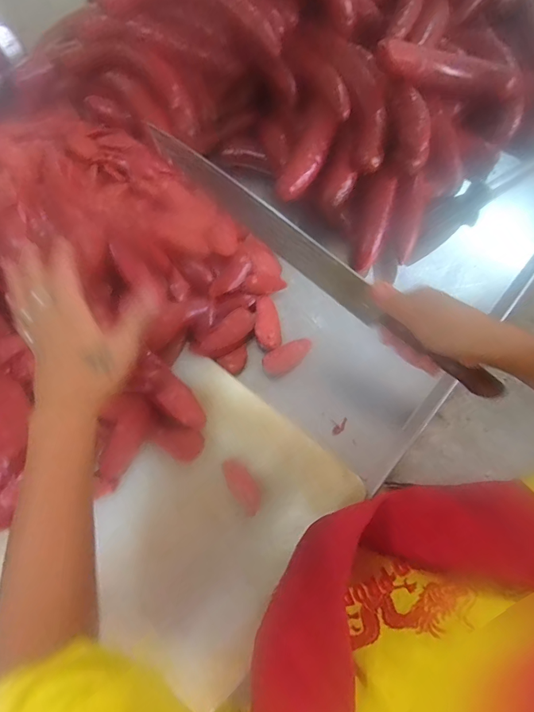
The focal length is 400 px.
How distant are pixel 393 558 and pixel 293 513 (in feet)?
0.623

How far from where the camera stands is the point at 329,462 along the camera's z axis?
454 millimetres

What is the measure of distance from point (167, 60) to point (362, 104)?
277mm

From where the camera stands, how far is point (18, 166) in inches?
18.05

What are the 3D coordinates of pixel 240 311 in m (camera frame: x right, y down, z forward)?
(-0.034, -0.057, 0.510)

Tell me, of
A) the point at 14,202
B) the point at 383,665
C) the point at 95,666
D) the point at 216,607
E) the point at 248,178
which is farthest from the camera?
the point at 248,178

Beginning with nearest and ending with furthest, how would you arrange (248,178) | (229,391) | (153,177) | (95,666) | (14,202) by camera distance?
(95,666)
(14,202)
(229,391)
(153,177)
(248,178)

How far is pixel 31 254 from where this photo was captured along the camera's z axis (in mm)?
353

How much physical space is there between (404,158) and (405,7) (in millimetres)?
219

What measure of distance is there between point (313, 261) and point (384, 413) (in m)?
0.433

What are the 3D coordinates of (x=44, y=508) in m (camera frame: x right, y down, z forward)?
(-0.169, 0.116, 0.303)

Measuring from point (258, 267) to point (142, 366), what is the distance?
0.670ft

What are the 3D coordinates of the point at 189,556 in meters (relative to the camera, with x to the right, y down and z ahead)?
(-0.080, 0.208, 0.415)

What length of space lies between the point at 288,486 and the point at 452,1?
0.759 meters

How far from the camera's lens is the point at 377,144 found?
48.5cm

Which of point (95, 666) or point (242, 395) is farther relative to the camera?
point (242, 395)

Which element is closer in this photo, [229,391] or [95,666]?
[95,666]

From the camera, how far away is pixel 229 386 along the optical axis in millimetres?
476

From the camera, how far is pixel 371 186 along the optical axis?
0.531m

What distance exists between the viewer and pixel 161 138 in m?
0.378

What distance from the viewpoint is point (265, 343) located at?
50.4cm

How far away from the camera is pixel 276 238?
15.11 inches
